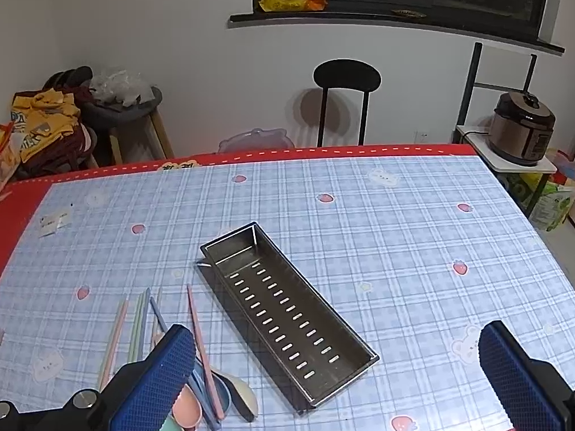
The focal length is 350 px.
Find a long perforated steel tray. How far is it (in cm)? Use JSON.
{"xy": [319, 350], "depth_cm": 42.5}
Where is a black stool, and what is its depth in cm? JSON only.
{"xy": [337, 73], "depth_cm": 120.0}
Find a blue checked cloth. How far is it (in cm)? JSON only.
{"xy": [420, 250], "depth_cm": 56.4}
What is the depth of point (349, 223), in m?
0.606
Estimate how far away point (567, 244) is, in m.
1.642
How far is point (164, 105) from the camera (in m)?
1.298
